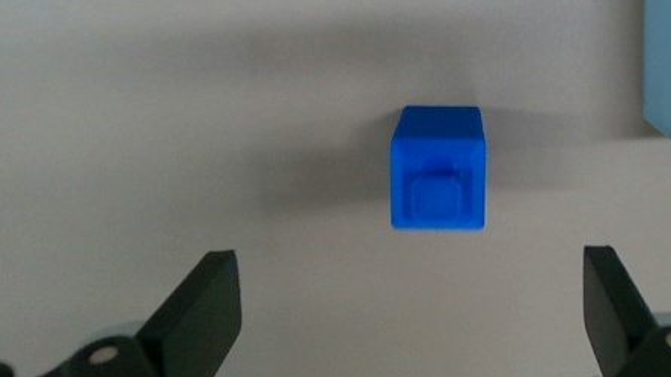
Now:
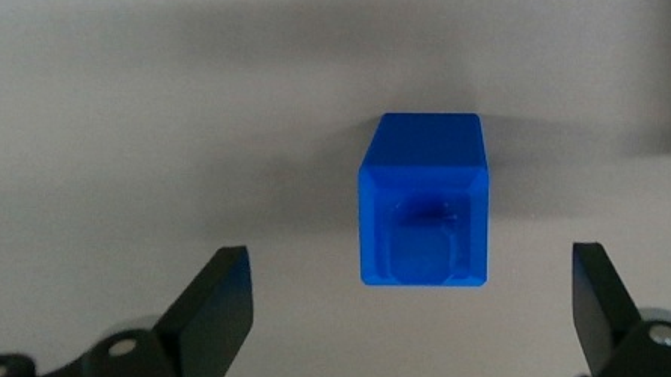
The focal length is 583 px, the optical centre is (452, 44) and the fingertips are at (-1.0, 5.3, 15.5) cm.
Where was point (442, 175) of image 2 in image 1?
[451, 146]
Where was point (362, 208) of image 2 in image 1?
[393, 169]
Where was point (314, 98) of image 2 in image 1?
[350, 95]
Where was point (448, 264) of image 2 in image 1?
[456, 207]
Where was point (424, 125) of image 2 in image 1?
[437, 114]
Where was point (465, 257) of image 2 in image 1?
[468, 207]
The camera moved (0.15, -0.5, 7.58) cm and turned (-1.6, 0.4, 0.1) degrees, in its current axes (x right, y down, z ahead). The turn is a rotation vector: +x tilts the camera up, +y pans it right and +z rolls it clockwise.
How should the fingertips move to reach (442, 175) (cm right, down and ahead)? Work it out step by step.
In image 1: (451, 146)
Lens distortion: small
Corrected for the turn = (451, 146) rotated by (1.6, -0.4, -0.1) degrees = (447, 129)
Parallax in y = 129 - 175 = -46 px
Pixels from centre = 129 - 44 = 85 px
Depth = (focal length * move down - pixels from centre * move ahead) / parallax = (583 * (-0.5) - 85 * 7.58) / (-46) = (-291.5 - 644.3) / (-46) = -935.8 / (-46) = 20.3 cm
Right of the camera = (x - centre x) * depth / focal length = (442 - 452) * 20.3 / 583 = -0.3 cm
Down from the camera = (y - centre y) * depth / focal length = (175 - 44) * 20.3 / 583 = 4.6 cm
Offset = (right, down, depth) - fingertips = (-0.3, 4.6, 20.3) - (-1.0, 5.3, 15.5) = (0.7, -0.7, 4.8) cm
Between the fingers? no
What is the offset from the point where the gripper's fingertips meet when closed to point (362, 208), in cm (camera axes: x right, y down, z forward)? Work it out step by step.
In image 1: (393, 169)
Lens distortion: small
Corrected for the turn = (393, 169) rotated by (1.6, -0.4, -0.1) degrees = (389, 152)
Parallax in y = 152 - 208 = -56 px
Pixels from centre = 152 - 44 = 108 px
Depth = (focal length * move down - pixels from centre * move ahead) / parallax = (583 * (-0.5) - 108 * 7.58) / (-56) = (-291.5 - 818.64) / (-56) = -1110.14 / (-56) = 19.8 cm
Right of the camera = (x - centre x) * depth / focal length = (362 - 452) * 19.8 / 583 = -3.1 cm
Down from the camera = (y - centre y) * depth / focal length = (208 - 44) * 19.8 / 583 = 5.6 cm
Offset = (right, down, depth) - fingertips = (-3.1, 5.6, 19.8) - (-1.0, 5.3, 15.5) = (-2.1, 0.3, 4.3) cm
Between the fingers? no
